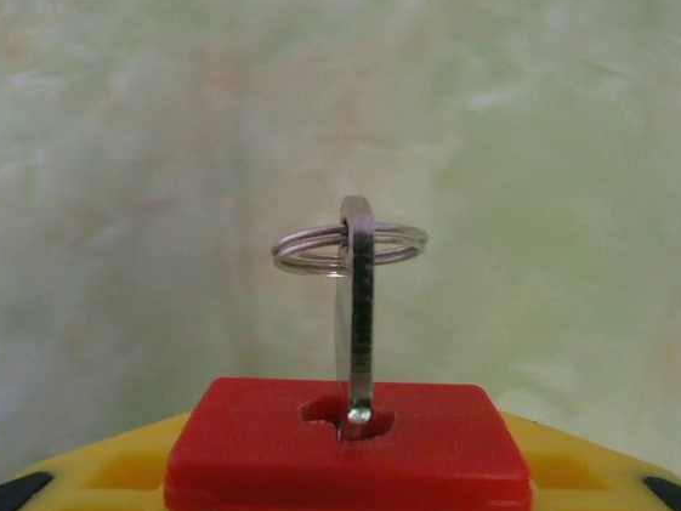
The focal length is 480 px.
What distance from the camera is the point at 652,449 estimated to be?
0.11 m

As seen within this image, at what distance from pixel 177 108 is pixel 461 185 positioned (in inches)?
3.86

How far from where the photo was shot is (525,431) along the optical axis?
0.07 meters

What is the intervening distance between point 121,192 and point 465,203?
4.37 inches

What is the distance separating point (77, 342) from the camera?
5.89 inches

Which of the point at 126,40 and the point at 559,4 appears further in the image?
the point at 126,40

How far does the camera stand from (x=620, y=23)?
134 millimetres

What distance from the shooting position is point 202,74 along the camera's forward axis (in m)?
0.16

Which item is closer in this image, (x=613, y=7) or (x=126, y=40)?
(x=613, y=7)

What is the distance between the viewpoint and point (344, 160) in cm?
14.3

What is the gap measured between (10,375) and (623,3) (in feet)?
0.72

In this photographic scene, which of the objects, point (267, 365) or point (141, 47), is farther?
point (141, 47)

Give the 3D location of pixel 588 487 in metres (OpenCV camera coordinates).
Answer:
(0.033, 0.031, 0.063)

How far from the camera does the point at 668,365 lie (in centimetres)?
11.4

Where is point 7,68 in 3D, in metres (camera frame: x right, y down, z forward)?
(-0.130, -0.073, 0.182)

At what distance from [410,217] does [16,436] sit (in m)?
0.14

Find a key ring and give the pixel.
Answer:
(348, 247)

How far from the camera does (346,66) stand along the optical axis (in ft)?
0.49
